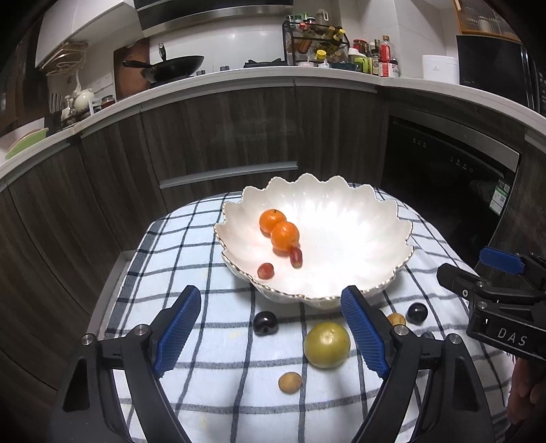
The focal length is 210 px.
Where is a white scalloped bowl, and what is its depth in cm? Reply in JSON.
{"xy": [358, 218], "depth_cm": 34.9}
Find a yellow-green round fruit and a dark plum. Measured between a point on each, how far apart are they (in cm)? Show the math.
Yellow-green round fruit: at (327, 344), depth ≈ 16.6 cm
Dark plum: at (265, 323), depth ≈ 21.2 cm
Difference across the image ≈ 5.7 cm
Depth difference = 21.2 - 16.6 = 4.6 cm
Distance = √(difference across the image² + depth difference²) = √(5.7² + 4.6²) = 7.3 cm
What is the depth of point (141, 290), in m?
0.267
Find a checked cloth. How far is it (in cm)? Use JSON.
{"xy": [212, 344], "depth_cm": 20.8}
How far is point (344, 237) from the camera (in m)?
0.339
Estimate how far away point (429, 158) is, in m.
0.521
